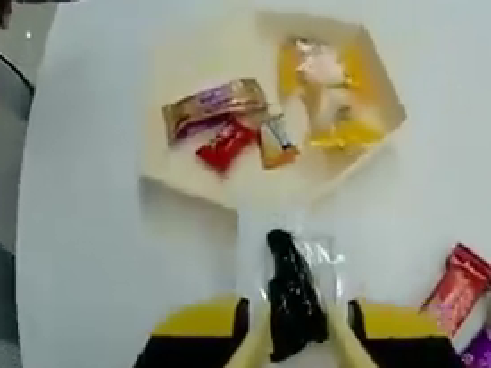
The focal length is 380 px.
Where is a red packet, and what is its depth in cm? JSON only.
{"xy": [234, 136], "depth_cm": 27.8}
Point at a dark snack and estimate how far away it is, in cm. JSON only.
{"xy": [299, 324], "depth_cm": 12.7}
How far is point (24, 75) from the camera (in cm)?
37.6
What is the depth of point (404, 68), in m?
0.335
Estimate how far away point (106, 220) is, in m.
0.263
